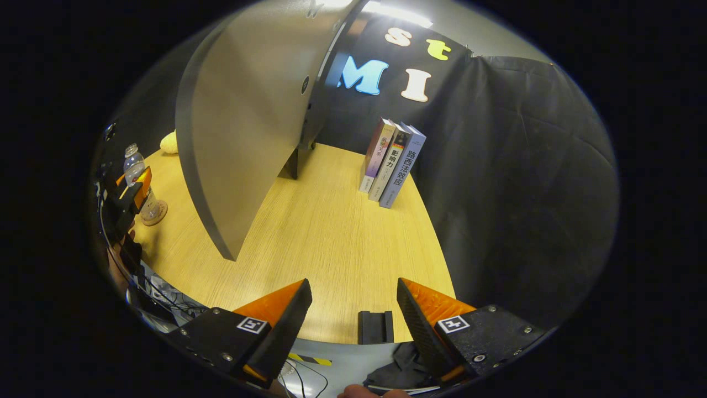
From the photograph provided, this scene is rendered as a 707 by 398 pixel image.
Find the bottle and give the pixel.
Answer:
(133, 160)

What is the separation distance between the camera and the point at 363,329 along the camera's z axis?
210mm

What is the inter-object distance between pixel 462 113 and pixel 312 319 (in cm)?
111.4

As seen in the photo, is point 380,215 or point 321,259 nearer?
point 321,259

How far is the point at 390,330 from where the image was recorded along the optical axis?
0.211 meters

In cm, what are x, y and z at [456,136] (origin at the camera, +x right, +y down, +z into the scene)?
(53.3, -39.5, 75.4)

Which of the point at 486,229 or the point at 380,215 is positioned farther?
the point at 486,229

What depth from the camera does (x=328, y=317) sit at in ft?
0.762

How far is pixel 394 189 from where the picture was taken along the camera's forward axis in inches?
18.04

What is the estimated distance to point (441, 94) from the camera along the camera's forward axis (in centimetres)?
76.0

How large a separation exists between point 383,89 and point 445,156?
52.9cm

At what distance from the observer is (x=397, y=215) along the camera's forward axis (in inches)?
19.26

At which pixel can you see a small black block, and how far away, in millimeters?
(376, 327), 216 millimeters

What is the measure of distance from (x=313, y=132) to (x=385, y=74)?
684 millimetres

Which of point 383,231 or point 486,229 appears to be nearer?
point 383,231

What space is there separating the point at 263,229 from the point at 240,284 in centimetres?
13.9

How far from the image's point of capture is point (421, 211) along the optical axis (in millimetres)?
541

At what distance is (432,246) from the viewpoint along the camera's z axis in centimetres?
43.2

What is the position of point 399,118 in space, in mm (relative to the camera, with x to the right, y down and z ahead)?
(244, -521, 836)
